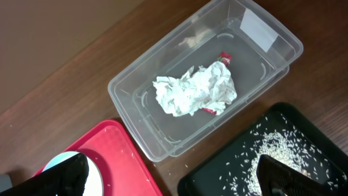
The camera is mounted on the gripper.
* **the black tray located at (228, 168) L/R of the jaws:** Right.
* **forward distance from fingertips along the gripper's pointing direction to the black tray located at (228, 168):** 198 mm.
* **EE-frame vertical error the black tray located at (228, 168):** Down by 214 mm.
